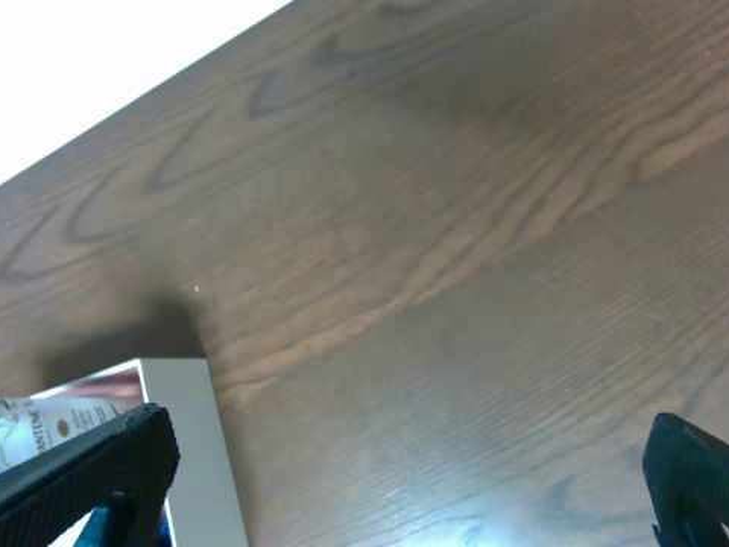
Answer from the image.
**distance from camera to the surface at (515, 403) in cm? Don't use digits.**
Forty centimetres.

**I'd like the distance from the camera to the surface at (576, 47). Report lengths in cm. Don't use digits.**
Forty-three centimetres.

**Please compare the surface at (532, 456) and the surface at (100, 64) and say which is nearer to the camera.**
The surface at (532, 456).

